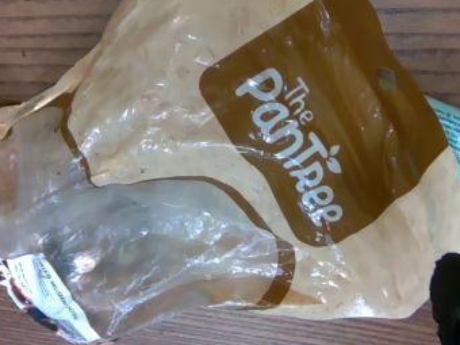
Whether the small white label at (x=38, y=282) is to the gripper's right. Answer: no
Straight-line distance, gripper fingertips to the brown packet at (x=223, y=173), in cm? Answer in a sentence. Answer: The brown packet at (x=223, y=173) is located 4.7 centimeters from the end effector's fingertips.
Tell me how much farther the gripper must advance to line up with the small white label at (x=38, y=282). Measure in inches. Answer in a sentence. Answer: The approach depth from the fingertips to the small white label at (x=38, y=282) is about 2.7 inches.
